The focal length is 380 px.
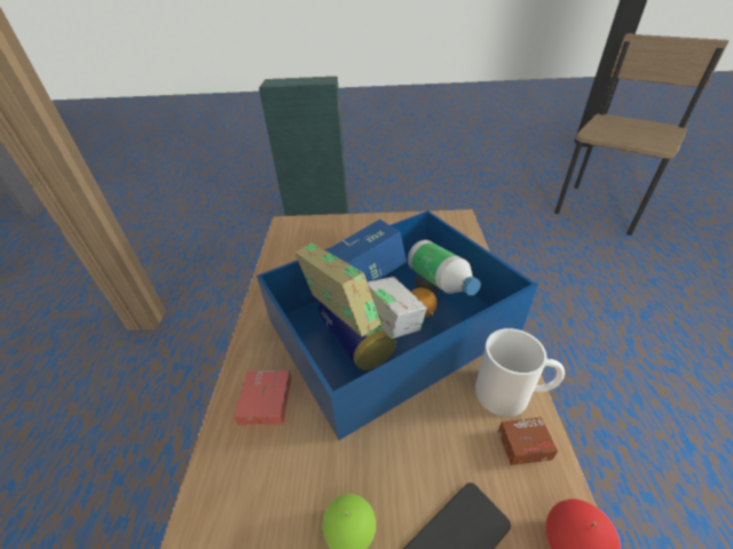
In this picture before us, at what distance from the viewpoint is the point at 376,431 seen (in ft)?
1.932

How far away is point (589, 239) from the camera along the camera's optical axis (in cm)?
203.4

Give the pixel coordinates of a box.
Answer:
(263,397)

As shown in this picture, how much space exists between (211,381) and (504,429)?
1.204 m

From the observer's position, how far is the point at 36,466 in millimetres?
1225

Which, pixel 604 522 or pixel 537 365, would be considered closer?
pixel 604 522

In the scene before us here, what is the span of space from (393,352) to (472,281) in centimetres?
19.3

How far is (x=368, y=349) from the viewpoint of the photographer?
62.4 cm

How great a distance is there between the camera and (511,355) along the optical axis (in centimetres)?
62.3

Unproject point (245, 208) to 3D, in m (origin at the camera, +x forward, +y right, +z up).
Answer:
(2.424, -0.769, 0.419)

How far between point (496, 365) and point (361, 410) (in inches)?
8.14

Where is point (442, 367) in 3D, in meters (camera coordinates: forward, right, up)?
(0.632, 0.126, -0.155)

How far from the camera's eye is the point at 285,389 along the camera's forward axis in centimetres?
62.5

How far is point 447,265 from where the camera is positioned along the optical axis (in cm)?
66.8

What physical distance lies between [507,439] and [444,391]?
0.124 m

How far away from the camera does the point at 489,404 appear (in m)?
0.598

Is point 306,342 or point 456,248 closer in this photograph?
point 306,342
